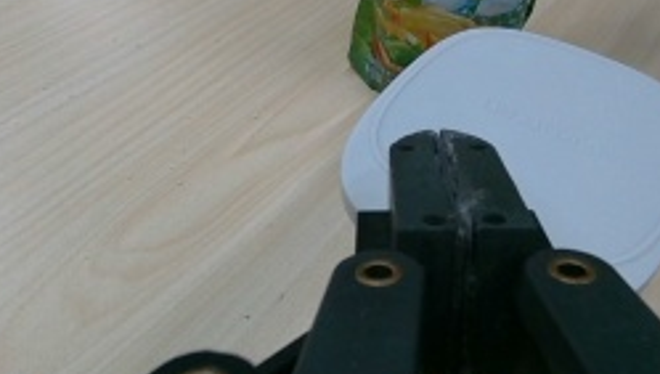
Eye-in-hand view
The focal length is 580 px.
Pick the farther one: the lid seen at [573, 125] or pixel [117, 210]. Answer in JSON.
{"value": "pixel [117, 210]"}

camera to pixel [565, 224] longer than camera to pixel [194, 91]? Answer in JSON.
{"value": false}

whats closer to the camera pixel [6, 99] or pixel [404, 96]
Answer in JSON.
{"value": "pixel [404, 96]"}

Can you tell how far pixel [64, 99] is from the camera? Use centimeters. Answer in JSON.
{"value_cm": 32.5}

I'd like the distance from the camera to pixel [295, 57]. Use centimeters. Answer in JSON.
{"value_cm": 34.7}

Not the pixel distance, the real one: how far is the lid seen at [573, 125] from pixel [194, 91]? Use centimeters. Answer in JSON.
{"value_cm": 23.8}

